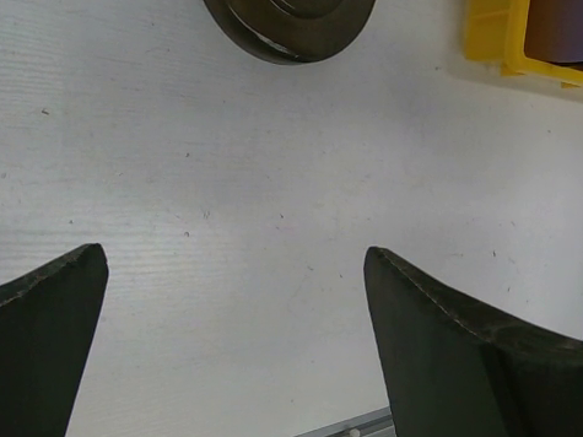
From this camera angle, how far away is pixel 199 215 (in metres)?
0.338

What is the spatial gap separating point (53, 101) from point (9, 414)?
0.224 metres

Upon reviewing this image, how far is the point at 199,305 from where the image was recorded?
1.153 feet

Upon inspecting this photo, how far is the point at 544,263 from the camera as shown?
64.6 cm

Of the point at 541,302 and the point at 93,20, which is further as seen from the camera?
the point at 541,302

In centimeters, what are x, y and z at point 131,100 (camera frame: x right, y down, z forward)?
(-10.1, -7.5, 29.5)

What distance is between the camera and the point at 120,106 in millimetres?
291

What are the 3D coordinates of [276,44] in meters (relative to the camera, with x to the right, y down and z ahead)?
(-0.010, -0.118, 0.325)

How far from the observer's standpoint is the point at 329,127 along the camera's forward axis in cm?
39.4

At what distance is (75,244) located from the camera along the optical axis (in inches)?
11.42

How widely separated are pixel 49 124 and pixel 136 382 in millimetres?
185

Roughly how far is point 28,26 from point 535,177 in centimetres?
55.8

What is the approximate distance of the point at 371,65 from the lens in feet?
1.342

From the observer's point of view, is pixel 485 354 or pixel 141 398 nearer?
pixel 485 354

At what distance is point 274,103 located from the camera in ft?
1.177

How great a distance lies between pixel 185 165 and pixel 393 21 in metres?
0.226

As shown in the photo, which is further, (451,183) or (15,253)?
(451,183)

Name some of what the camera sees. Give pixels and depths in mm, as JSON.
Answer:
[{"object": "yellow bin", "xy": [494, 3], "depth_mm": 443}]
